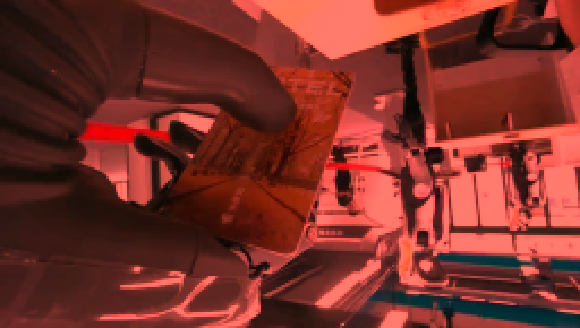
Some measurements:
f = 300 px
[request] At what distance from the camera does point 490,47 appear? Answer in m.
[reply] Around 0.93 m.
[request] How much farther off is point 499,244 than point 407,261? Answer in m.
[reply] Just about 5.15 m.
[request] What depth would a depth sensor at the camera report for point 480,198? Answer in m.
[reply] 7.44 m or so.
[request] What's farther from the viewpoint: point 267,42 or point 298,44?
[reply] I think point 298,44.
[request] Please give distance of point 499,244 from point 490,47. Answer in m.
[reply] Looks like 7.98 m.
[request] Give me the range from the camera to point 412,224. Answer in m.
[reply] Somewhere near 1.79 m.
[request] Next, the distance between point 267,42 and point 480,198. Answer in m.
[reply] The distance is about 7.88 m.
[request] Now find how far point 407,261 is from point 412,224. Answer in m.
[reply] About 0.36 m.
